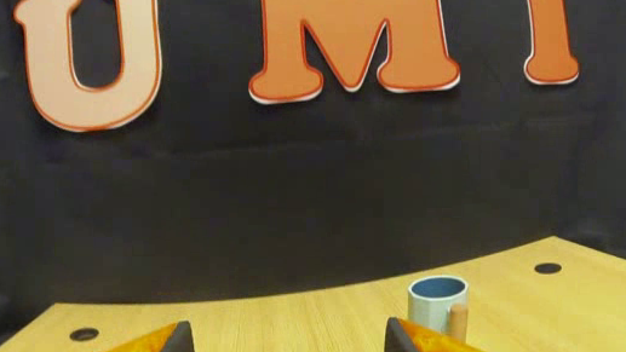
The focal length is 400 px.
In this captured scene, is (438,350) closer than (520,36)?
Yes

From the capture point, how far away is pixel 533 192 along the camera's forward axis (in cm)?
62.5

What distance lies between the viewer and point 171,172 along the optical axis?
0.551 meters

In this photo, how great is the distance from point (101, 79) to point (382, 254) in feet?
1.840

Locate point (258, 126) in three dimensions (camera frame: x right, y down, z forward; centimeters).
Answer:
(-8.0, -8.3, 56.0)

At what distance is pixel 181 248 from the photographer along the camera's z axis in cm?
58.0

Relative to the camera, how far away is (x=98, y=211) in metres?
0.542

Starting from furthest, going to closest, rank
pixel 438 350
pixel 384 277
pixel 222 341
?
pixel 384 277
pixel 222 341
pixel 438 350

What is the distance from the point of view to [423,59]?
1.907 feet

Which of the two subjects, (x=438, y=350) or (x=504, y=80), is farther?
(x=504, y=80)

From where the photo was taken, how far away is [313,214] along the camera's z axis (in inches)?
23.87

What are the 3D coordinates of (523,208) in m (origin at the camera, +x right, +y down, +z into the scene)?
(0.387, 0.072, 0.635)

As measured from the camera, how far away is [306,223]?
608mm

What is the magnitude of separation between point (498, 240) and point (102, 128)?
2.335ft

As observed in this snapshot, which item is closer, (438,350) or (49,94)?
(438,350)

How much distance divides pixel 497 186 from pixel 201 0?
603 millimetres

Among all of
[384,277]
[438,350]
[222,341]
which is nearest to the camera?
[438,350]

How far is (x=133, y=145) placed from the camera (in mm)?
531

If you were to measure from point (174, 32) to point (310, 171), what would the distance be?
31.6cm

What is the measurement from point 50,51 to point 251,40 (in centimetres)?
32.8

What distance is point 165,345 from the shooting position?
11.7cm

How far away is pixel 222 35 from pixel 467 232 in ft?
1.849

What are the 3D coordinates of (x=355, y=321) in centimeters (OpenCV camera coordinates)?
(6.0, 22.4, 49.2)
